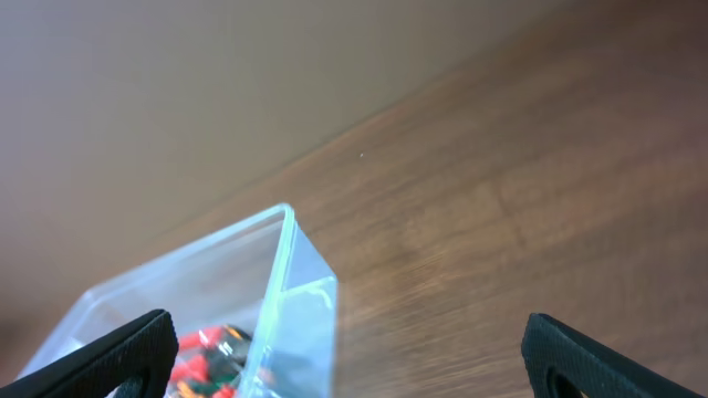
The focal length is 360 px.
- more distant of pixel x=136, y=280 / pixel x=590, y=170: pixel x=136, y=280
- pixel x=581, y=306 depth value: 0.228m
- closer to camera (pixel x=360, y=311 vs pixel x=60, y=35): pixel x=360, y=311
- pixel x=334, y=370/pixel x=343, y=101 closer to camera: pixel x=334, y=370
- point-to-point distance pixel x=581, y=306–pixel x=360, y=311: 0.171m
